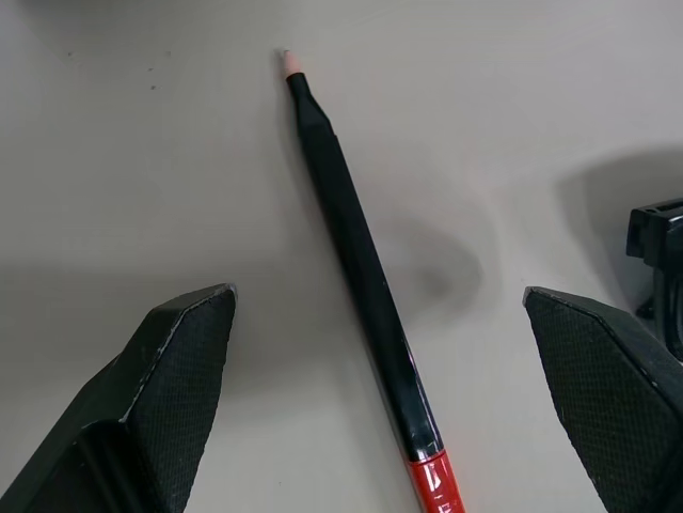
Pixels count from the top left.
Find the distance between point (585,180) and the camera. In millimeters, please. About 130 millimetres
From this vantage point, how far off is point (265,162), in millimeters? About 113 millimetres
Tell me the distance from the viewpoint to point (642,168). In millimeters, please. About 133 millimetres
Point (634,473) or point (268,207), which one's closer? Point (634,473)
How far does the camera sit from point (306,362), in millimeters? About 114 millimetres
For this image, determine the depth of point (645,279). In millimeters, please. About 133 millimetres
